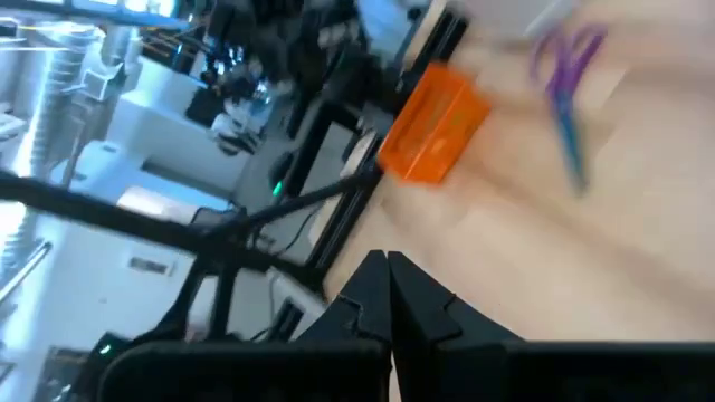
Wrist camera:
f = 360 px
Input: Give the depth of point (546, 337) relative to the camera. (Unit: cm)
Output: 28.8 cm
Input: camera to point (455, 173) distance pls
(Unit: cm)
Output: 46.2 cm
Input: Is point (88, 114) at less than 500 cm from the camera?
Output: yes
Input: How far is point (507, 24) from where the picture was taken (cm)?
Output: 43.2 cm
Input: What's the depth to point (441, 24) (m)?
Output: 0.618 m
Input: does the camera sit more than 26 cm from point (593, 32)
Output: yes
